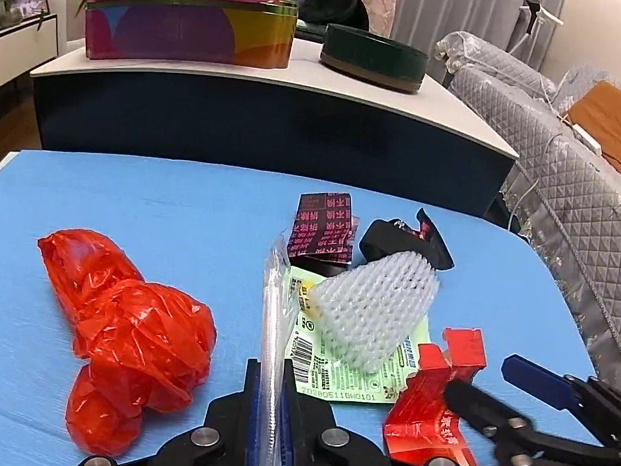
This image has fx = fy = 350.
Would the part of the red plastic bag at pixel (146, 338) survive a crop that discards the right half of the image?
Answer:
yes
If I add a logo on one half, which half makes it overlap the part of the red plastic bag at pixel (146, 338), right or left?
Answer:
left
